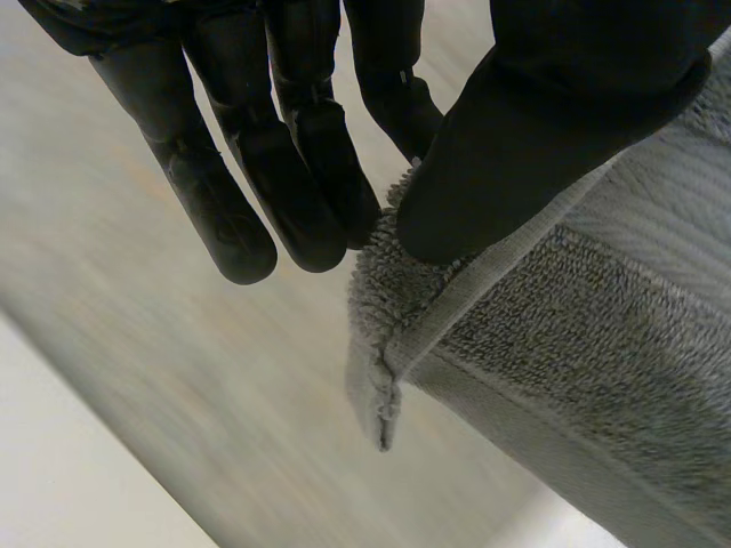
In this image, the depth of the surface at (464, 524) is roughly 500 mm.
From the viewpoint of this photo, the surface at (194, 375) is 505 mm away.
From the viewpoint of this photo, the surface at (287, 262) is 513 mm away.
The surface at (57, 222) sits 511 mm from the camera.
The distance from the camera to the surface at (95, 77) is 523 mm.
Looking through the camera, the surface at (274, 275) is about 512 mm away.
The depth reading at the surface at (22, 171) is 514 mm.
